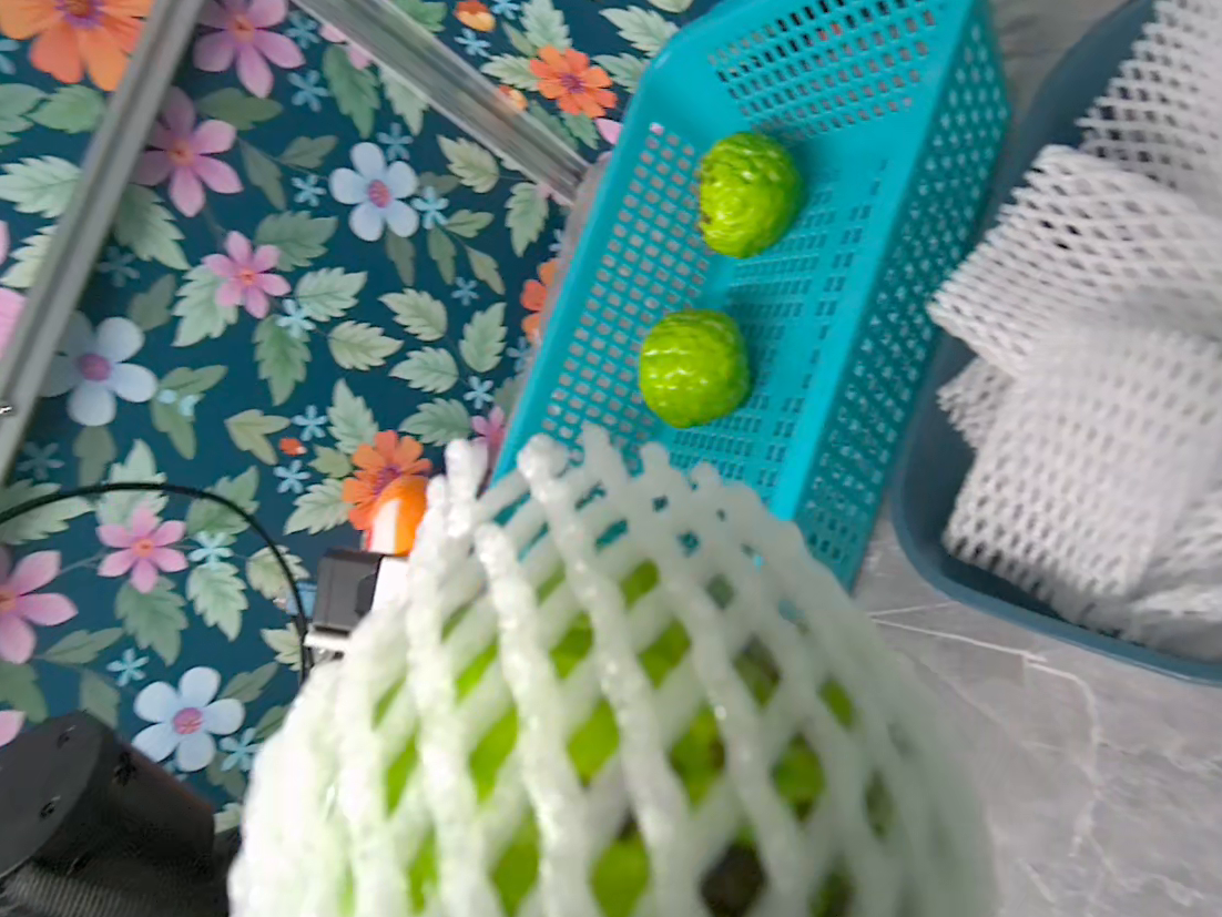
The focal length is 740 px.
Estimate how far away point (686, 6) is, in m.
0.592
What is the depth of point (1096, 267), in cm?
27.5
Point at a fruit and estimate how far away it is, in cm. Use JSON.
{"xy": [751, 190], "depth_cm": 48.2}
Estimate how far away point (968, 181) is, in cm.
37.3
